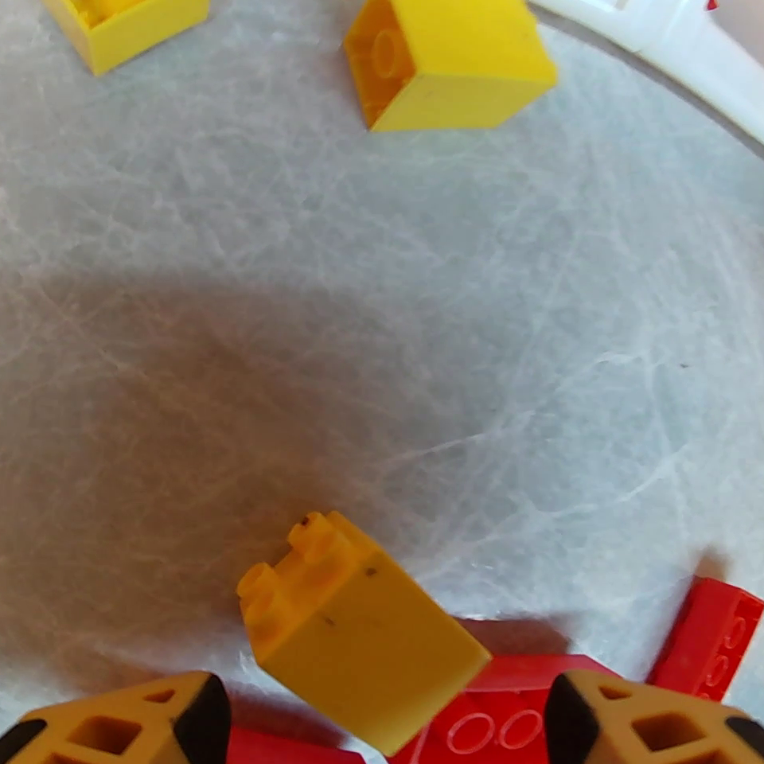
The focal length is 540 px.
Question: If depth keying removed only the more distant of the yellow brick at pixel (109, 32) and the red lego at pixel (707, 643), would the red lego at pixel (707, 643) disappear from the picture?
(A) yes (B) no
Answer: A

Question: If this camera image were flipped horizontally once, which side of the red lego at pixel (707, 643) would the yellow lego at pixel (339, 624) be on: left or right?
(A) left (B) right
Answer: B

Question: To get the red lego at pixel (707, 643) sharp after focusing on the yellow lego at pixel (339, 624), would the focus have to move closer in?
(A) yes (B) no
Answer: B

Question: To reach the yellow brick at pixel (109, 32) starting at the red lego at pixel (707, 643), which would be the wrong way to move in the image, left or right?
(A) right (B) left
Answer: A

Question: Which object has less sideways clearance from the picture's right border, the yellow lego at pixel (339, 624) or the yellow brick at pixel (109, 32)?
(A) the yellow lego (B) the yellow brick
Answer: A

